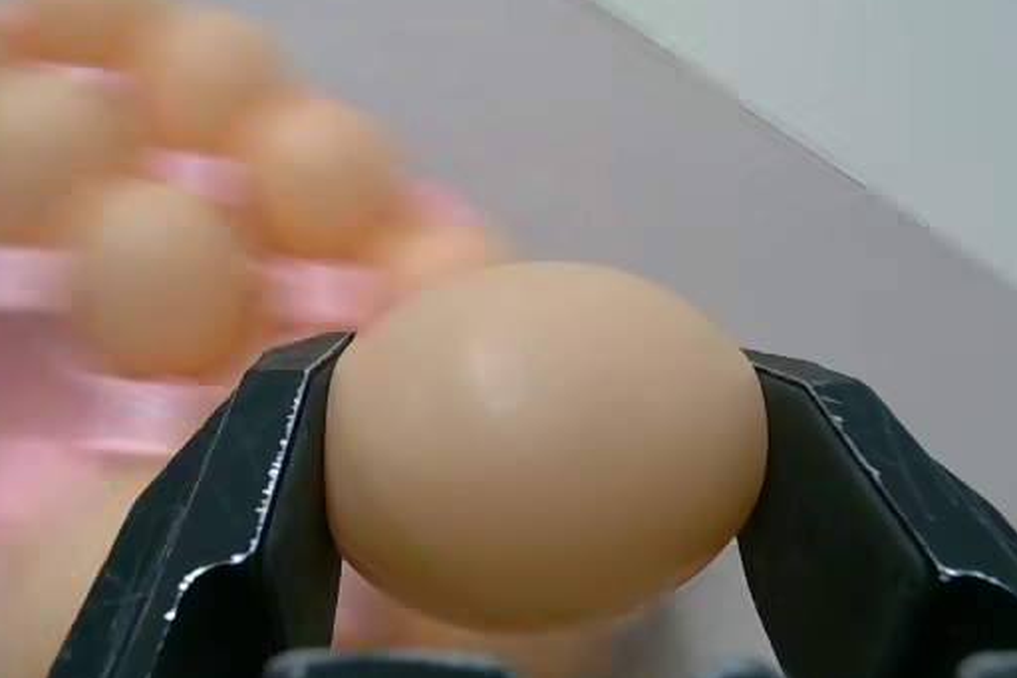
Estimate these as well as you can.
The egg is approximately 44 millimeters in width.
